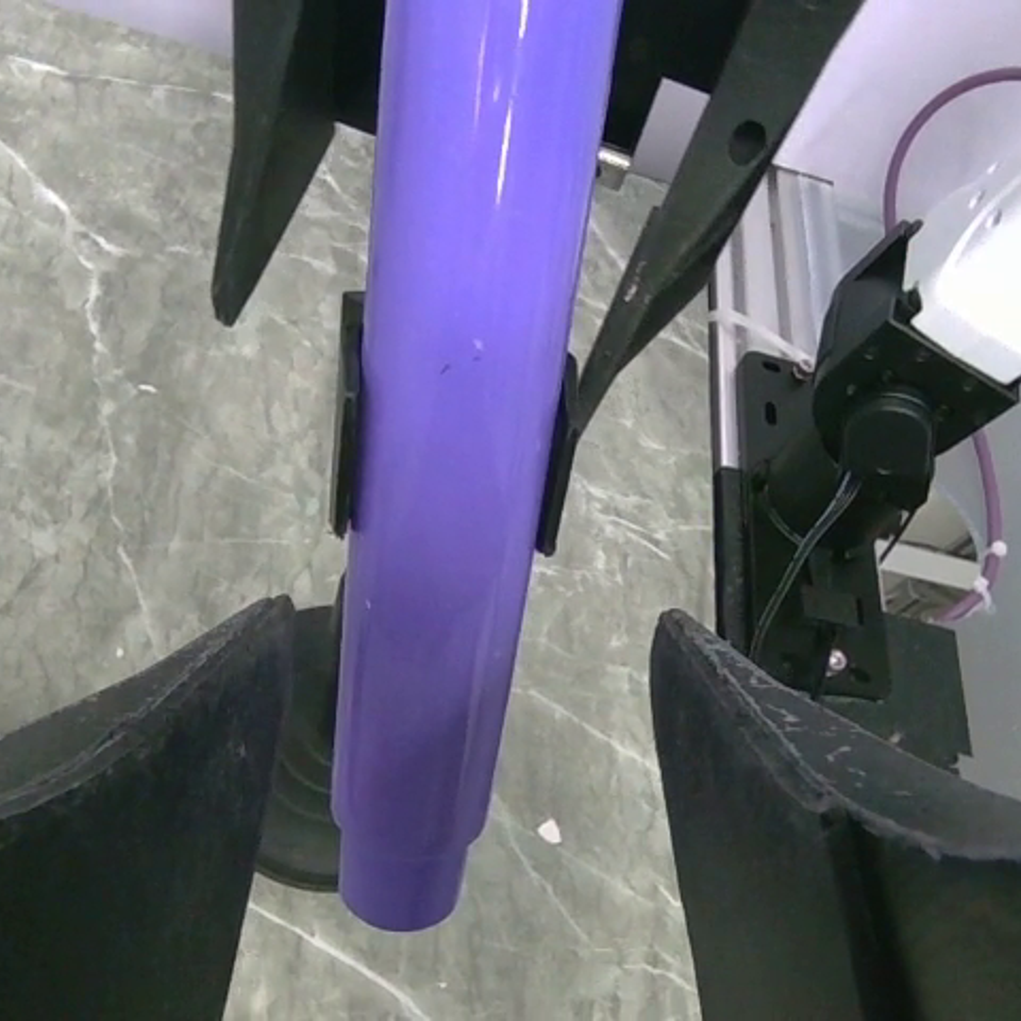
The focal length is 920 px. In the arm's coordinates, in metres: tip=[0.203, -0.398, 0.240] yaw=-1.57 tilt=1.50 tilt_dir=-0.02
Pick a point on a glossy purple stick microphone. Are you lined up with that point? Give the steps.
Glossy purple stick microphone: at (471, 426)
Where the gripper would land if lowered straight down: (470, 624)
Gap right in the image ≈ -0.006 m
Gap up in the image ≈ 0.018 m
Image right, in the arm's axes = (cos(yaw), sin(yaw)) = (cos(-1.57), sin(-1.57)) = (0.001, -1.000)
Image up, in the arm's axes = (-sin(yaw), cos(yaw)) = (1.000, 0.001)
Move = gap right × image right + gap up × image up = -0.006 × (0.001, -1.000) + 0.018 × (1.000, 0.001) = (0.018, 0.006) m
New position = tip + move = (0.203, -0.398) + (0.018, 0.006) = (0.221, -0.392) m
Length of the move = √(0.018² + 0.006²) = 0.019 m
Lined up (within 0.02 m)? 0.019 < 0.02, so yes
